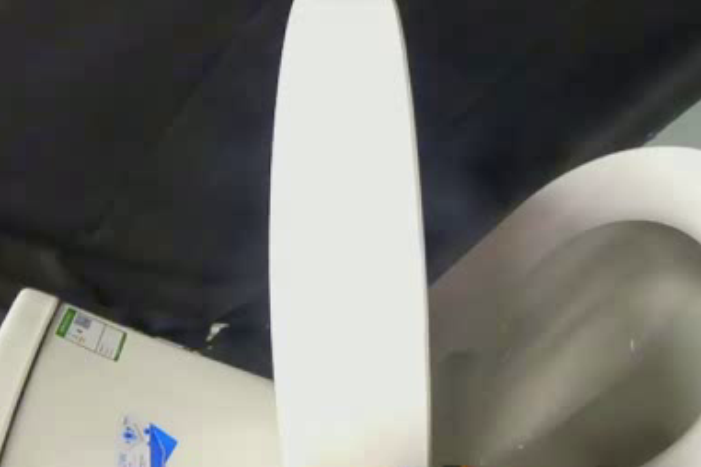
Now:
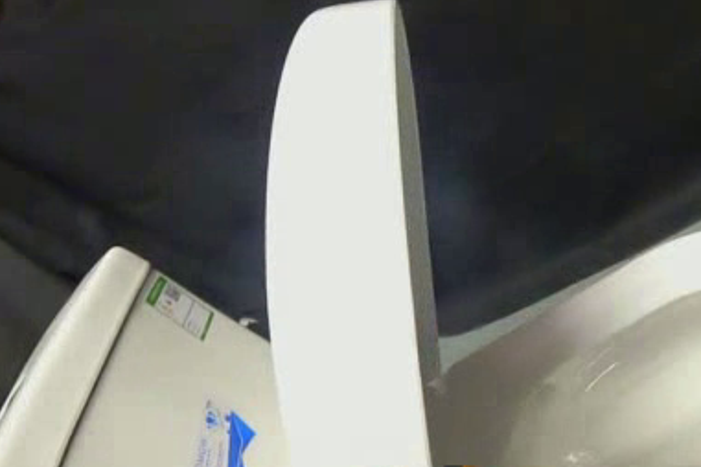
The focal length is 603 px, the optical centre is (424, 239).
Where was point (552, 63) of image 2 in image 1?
[442, 19]
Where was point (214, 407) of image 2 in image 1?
[132, 422]
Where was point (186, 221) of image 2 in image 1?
[143, 242]
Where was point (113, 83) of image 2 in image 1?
[29, 126]
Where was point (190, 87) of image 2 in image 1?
[99, 114]
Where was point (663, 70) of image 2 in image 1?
[562, 4]
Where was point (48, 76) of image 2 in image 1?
out of view
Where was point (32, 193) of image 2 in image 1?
out of view
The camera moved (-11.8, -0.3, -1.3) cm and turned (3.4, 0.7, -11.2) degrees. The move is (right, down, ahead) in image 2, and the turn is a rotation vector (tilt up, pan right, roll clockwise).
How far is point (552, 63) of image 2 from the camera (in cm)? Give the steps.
Same point in image 1: (442, 19)
Lens distortion: too large to triangulate
Depth by eye: about 91.7 cm
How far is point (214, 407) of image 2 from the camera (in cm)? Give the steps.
Same point in image 1: (132, 422)
Lens distortion: too large to triangulate
Depth by eye: about 45.8 cm
